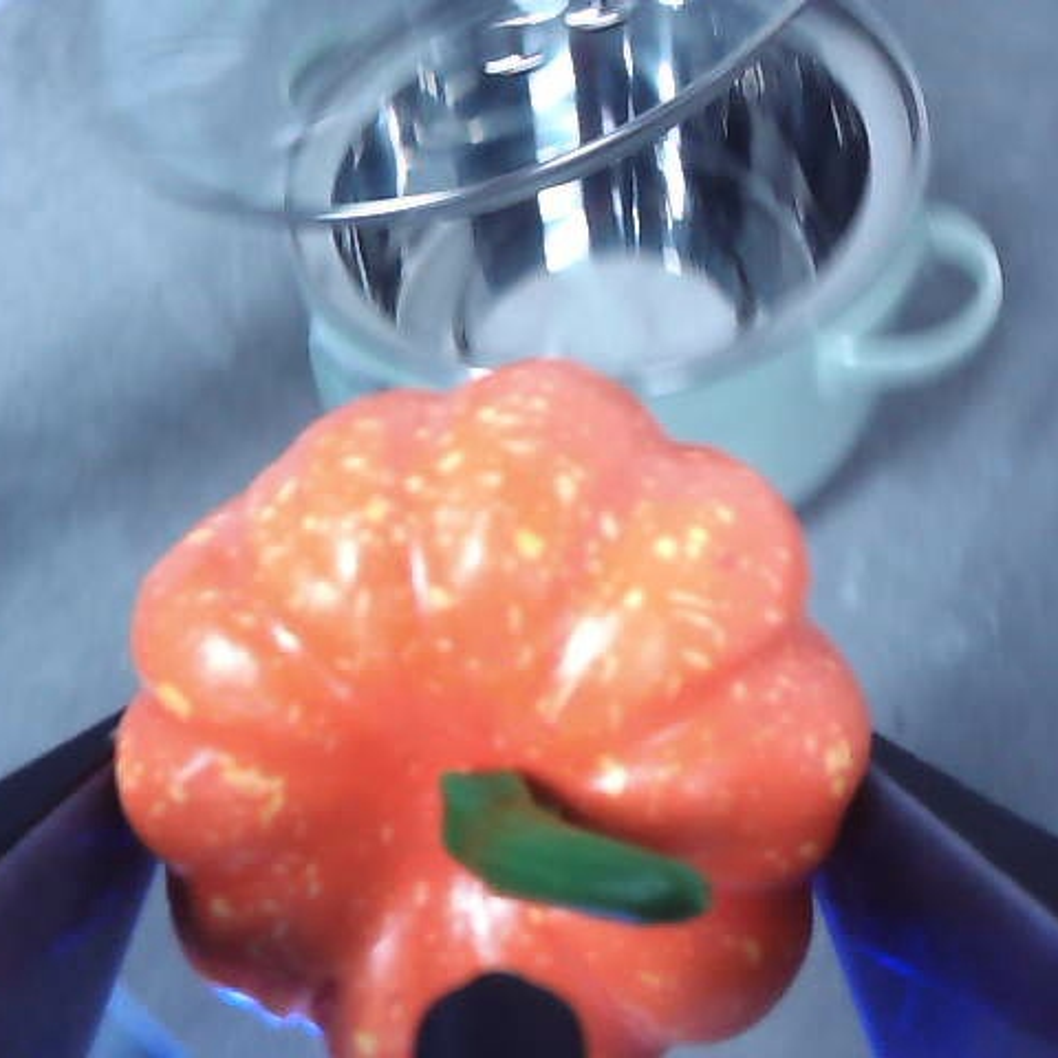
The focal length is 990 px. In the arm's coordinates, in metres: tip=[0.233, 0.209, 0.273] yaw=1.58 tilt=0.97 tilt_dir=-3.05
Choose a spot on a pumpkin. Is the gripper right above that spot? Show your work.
Pumpkin: pixel (499, 715)
Spot straight below the gripper: (481, 717)
Error right in the picture ≈ 0.007 m
Error up in the picture ≈ -0.020 m
Picture right, in the arm's axes = (cos(yaw), sin(yaw)) = (cos(1.58), sin(1.58)) = (-0.009, 1.000)
Picture up, in the arm's axes = (-sin(yaw), cos(yaw)) = (-1.000, -0.009)
Move = error right × picture right + error up × picture up = 0.007 × (-0.009, 1.000) + (-0.020) × (-1.000, -0.009) = (0.020, 0.007) m
Target = tip + move = (0.233, 0.209) + (0.020, 0.007) = (0.253, 0.216) m
Distance to move = √(0.020² + 0.007²) = 0.021 m
Lined up (within 0.02 m)? 0.021 ≥ 0.02, so no
